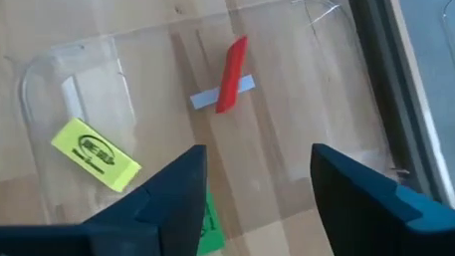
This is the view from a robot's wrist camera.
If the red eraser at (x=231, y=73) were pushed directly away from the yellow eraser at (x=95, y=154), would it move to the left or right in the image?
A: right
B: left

A

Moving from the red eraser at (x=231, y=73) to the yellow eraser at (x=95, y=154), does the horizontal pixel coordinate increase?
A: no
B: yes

A

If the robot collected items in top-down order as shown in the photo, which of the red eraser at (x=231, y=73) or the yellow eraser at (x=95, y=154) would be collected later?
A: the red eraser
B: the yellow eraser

B

